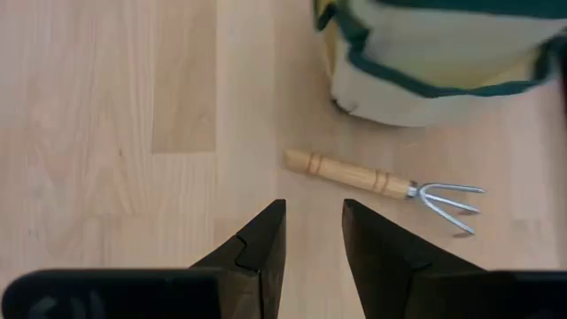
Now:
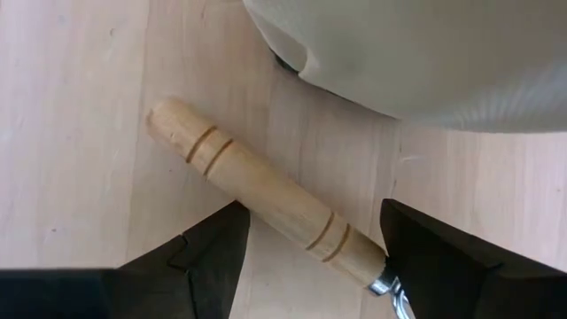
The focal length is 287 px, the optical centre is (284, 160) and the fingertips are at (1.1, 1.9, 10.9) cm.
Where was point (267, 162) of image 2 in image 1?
[340, 162]
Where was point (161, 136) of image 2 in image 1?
[292, 162]
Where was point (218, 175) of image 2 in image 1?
[321, 171]
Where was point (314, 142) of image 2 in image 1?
[360, 146]
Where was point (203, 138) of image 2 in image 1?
[311, 158]
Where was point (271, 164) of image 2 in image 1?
[342, 162]
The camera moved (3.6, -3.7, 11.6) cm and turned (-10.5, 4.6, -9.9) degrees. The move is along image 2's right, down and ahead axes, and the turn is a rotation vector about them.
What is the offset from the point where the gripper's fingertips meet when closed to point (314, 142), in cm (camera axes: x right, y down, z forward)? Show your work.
Same point in image 1: (360, 146)
Lens distortion: small
Corrected for the turn = (360, 146) rotated by (10.5, -4.6, 9.9) degrees = (343, 105)
Parallax in y = 105 - 142 = -37 px
Pixels from centre = 105 - 160 = -55 px
Depth = (focal length · move down - pixels from centre · move ahead) / parallax = (287 · (-3.7) - (-55) · 11.6) / (-37) = (-1061.9 - (-638)) / (-37) = -423.9 / (-37) = 11.5 cm
Right of the camera = (x - centre x) · depth / focal length = (314 - 284) · 11.5 / 287 = 1.2 cm
Down from the camera = (y - centre y) · depth / focal length = (142 - 160) · 11.5 / 287 = -0.7 cm
Offset = (right, down, depth) - fingertips = (1.2, -0.7, 11.5) - (1.1, 1.9, 10.9) = (0.1, -2.6, 0.6) cm
Between the fingers? no
